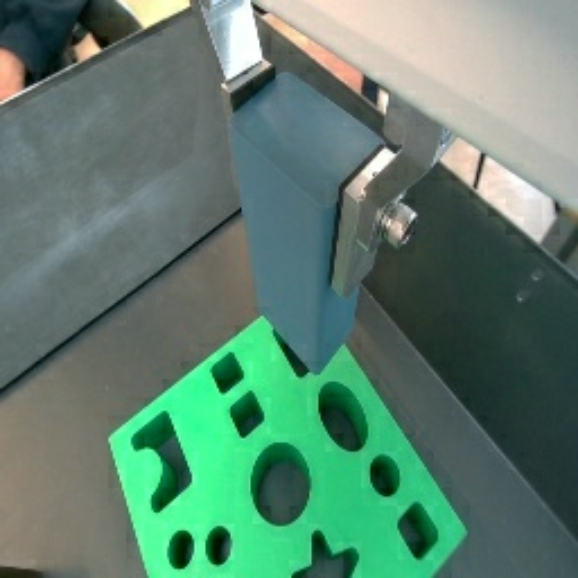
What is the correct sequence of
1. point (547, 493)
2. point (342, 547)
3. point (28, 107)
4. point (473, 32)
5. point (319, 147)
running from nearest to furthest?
point (473, 32)
point (319, 147)
point (342, 547)
point (547, 493)
point (28, 107)

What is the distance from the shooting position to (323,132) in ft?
0.41

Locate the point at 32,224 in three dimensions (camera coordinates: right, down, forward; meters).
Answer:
(-0.297, -0.057, 0.415)

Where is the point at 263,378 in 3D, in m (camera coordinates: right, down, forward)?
(-0.019, 0.067, 0.350)

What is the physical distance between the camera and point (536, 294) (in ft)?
0.95

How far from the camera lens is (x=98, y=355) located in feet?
1.40

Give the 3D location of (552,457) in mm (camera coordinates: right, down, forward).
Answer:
(246, 115, 318)

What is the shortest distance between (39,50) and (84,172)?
453mm

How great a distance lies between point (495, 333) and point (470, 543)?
0.15 m

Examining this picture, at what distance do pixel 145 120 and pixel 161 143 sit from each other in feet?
0.09

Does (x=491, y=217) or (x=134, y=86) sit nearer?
(x=491, y=217)

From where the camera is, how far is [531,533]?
12.82 inches

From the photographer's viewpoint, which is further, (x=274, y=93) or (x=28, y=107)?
(x=28, y=107)

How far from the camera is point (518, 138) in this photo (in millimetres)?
64

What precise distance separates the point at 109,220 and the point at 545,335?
476 mm

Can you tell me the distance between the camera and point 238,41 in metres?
0.13

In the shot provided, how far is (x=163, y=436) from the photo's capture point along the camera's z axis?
0.36 m

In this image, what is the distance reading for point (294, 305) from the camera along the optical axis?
16.9 cm

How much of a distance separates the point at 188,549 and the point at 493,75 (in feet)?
1.16

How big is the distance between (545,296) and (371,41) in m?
0.29

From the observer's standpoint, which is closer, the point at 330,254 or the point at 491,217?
the point at 330,254

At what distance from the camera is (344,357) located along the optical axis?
0.35 metres

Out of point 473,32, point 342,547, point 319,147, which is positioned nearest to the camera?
point 473,32
